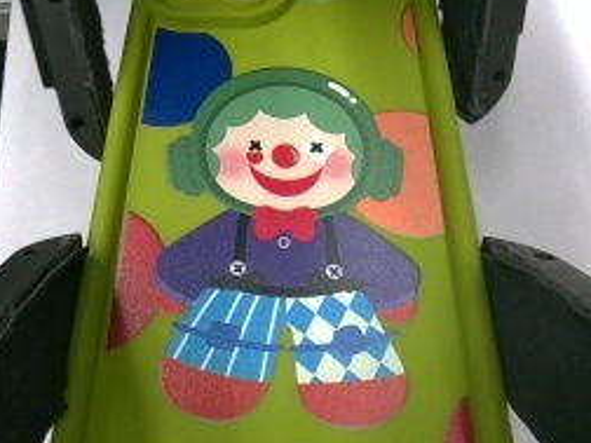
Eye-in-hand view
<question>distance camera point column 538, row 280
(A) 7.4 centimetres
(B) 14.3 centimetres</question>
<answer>A</answer>
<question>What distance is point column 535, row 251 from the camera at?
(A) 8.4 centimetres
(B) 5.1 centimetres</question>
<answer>A</answer>
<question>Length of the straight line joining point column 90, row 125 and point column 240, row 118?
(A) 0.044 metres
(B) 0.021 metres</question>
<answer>A</answer>
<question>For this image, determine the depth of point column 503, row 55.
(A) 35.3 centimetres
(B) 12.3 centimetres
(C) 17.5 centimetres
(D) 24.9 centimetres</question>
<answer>B</answer>
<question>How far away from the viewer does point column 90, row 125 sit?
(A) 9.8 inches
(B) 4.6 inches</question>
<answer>B</answer>
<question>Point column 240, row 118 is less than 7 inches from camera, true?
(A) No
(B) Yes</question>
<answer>B</answer>
